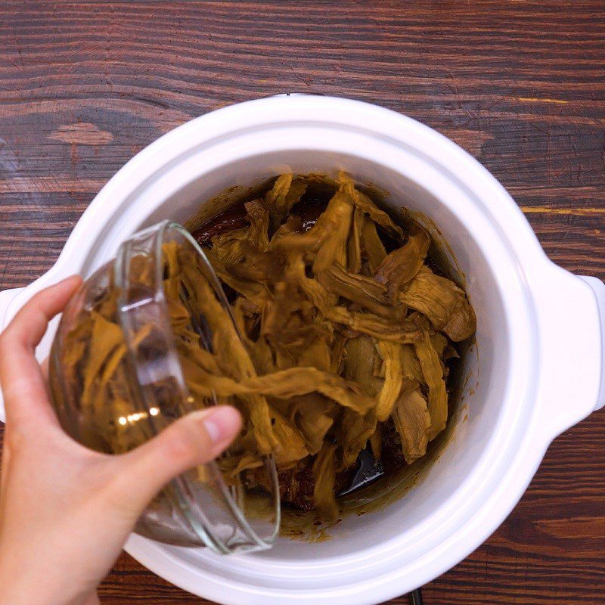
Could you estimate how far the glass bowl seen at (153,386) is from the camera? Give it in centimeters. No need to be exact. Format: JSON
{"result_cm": 39}
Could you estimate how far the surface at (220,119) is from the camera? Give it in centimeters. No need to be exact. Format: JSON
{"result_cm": 44}
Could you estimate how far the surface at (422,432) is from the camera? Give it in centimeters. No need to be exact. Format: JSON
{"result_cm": 50}
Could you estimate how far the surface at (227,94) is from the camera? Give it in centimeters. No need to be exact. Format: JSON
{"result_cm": 54}
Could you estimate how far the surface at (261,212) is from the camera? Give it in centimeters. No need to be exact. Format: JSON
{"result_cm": 51}
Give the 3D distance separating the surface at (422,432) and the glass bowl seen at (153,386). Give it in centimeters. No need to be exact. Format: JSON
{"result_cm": 17}
